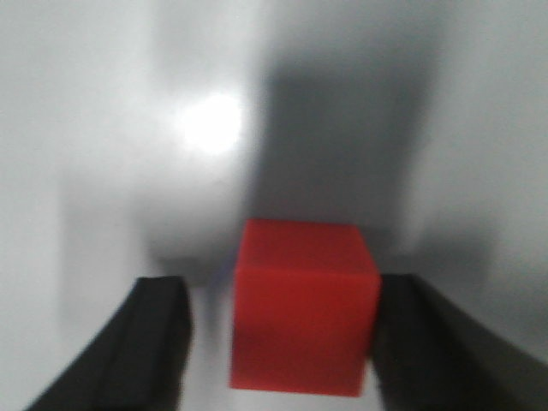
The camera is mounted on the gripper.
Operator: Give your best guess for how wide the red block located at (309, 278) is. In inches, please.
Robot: 1.3
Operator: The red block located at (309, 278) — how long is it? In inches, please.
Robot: 1.9
